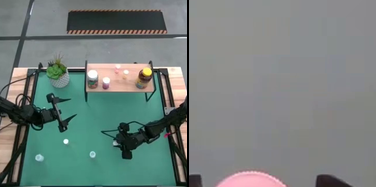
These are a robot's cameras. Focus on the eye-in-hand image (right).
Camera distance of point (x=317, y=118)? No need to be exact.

18 cm

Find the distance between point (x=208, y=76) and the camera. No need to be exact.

19 cm

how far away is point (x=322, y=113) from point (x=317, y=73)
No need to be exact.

2 cm

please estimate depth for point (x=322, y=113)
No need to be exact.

18 cm

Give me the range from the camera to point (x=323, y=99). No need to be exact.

18 cm

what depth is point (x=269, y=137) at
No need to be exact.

17 cm

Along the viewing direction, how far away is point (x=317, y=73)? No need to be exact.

19 cm

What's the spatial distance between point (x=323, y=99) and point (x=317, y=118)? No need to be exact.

1 cm

